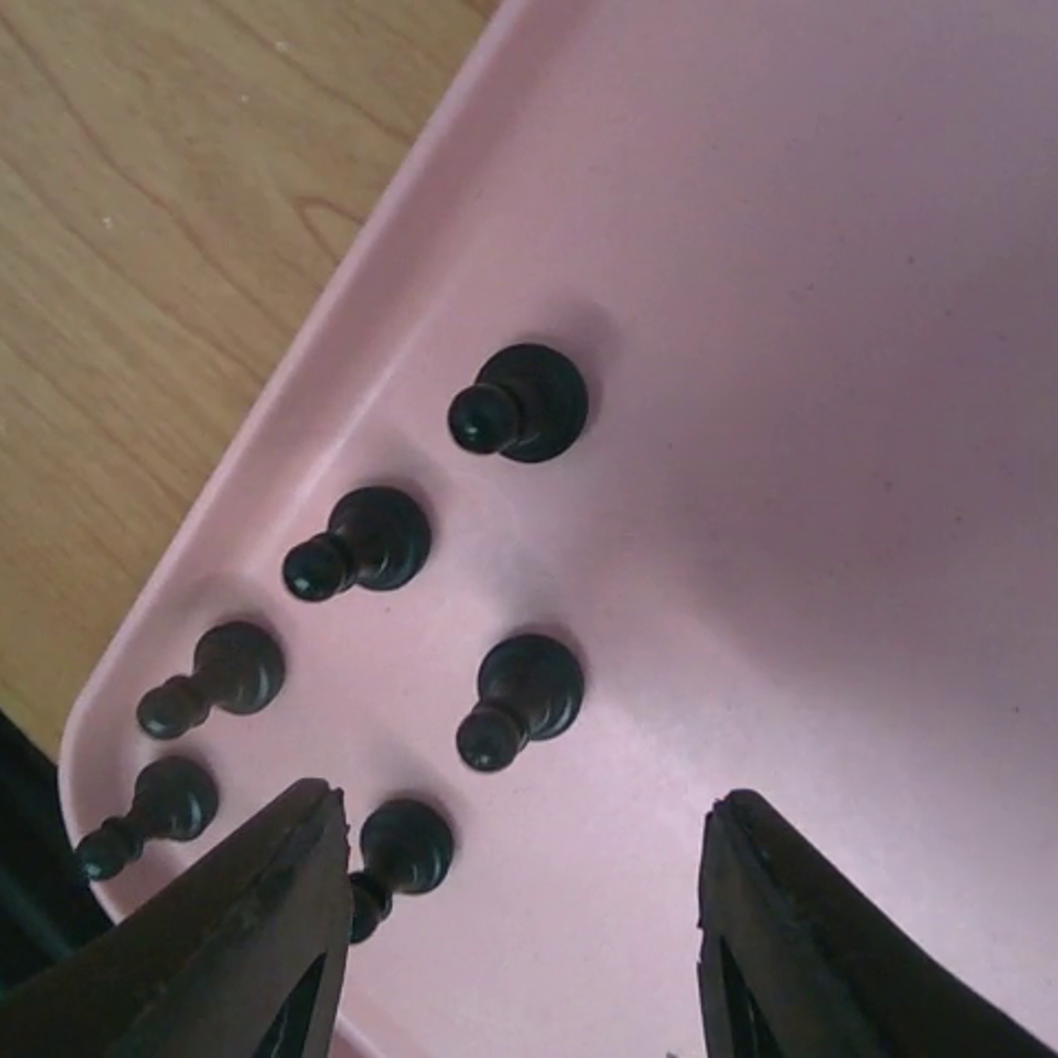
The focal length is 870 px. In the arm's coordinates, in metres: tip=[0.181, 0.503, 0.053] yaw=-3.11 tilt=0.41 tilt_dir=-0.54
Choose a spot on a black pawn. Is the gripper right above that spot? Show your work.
Black pawn: pixel (530, 673)
Going straight down, the gripper lands at: (611, 712)
Offset right in the picture ≈ -0.011 m
Offset up in the picture ≈ 0.007 m
Picture right, in the arm's axes = (cos(yaw), sin(yaw)) = (cos(-3.11), sin(-3.11)) = (-1.000, -0.032)
Picture up, in the arm's axes = (-sin(yaw), cos(yaw)) = (0.032, -1.000)
Move = offset right × picture right + offset up × picture up = -0.011 × (-1.000, -0.032) + 0.007 × (0.032, -1.000) = (0.011, -0.007) m
New position = tip + move = (0.181, 0.503) + (0.011, -0.007) = (0.192, 0.496) m
Length of the move = √(0.011² + (-0.007)²) = 0.013 m
Lined up (within 0.02 m)? 0.013 < 0.02, so yes
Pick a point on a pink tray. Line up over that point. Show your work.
Pink tray: pixel (878, 265)
Going straight down, the gripper lands at: (611, 712)
Offset right in the picture ≈ 0.030 m
Offset up in the picture ≈ 0.061 m
Picture right, in the arm's axes = (cos(yaw), sin(yaw)) = (cos(-3.11), sin(-3.11)) = (-1.000, -0.032)
Picture up, in the arm's axes = (-sin(yaw), cos(yaw)) = (0.032, -1.000)
Move = offset right × picture right + offset up × picture up = 0.030 × (-1.000, -0.032) + 0.061 × (0.032, -1.000) = (-0.028, -0.062) m
New position = tip + move = (0.181, 0.503) + (-0.028, -0.062) = (0.153, 0.441) m
Length of the move = √((-0.028)² + (-0.062)²) = 0.068 m
Already lined up (within 0.02 m)? 0.068 ≥ 0.02, so no
